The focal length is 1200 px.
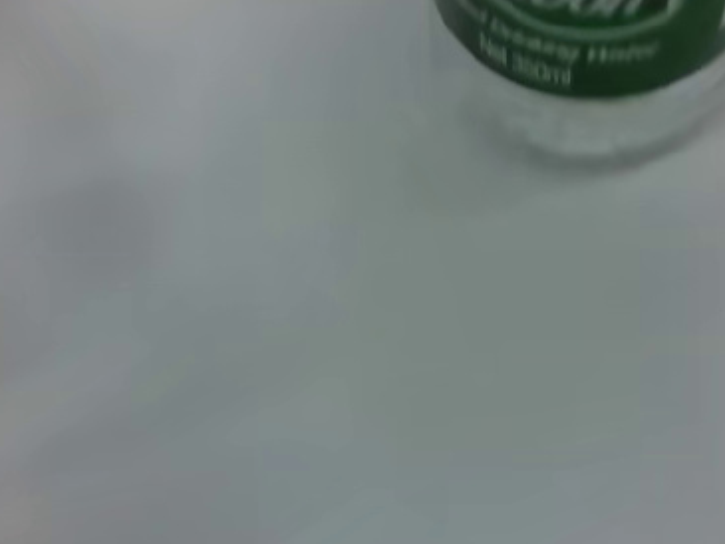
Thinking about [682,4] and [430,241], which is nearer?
[682,4]

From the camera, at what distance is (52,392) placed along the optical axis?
0.22m

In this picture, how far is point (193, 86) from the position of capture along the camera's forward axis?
23.9 centimetres

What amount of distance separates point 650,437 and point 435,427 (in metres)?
0.04

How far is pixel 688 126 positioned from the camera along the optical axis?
217 millimetres

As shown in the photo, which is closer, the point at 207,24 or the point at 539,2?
the point at 539,2

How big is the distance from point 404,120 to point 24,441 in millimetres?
92

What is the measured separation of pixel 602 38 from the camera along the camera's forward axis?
0.596 ft

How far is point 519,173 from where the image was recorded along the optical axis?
225 mm

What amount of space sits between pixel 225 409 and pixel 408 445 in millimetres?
33

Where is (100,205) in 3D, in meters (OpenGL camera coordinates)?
(-0.050, 0.013, -0.232)

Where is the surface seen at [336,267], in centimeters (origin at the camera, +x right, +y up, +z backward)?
(-0.5, 0.1, -22.2)

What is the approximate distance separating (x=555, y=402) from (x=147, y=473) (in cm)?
7.3

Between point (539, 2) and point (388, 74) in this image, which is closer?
point (539, 2)

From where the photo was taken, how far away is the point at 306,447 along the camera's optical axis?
0.21 metres

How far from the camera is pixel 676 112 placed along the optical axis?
8.16 inches

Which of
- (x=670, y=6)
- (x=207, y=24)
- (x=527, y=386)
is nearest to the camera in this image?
(x=670, y=6)

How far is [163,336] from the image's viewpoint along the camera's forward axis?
0.724ft

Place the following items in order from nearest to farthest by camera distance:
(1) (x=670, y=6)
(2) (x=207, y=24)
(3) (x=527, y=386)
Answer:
(1) (x=670, y=6), (3) (x=527, y=386), (2) (x=207, y=24)

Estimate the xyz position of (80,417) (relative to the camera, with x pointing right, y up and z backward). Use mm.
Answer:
(-50, -26, -217)

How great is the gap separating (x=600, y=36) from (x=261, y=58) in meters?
0.08

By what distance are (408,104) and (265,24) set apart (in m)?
0.03

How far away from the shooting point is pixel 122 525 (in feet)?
0.69
